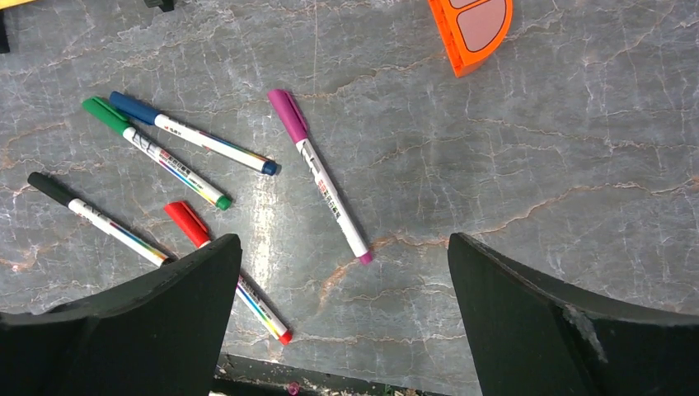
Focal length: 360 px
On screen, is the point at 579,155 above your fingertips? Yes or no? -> yes
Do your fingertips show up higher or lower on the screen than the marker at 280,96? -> lower
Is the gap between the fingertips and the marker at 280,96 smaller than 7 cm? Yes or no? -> no
